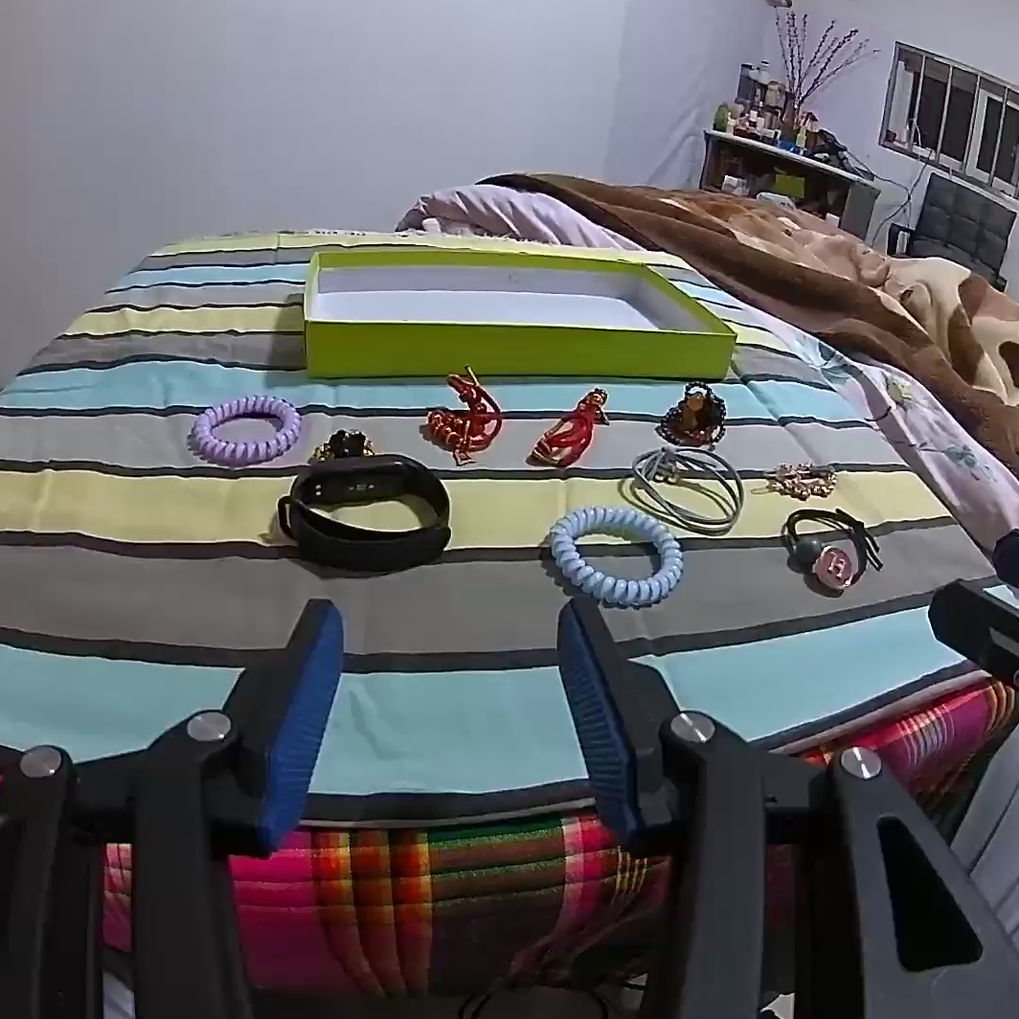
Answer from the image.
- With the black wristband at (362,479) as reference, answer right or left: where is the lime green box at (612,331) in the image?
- right
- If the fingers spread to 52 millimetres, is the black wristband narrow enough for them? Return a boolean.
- false
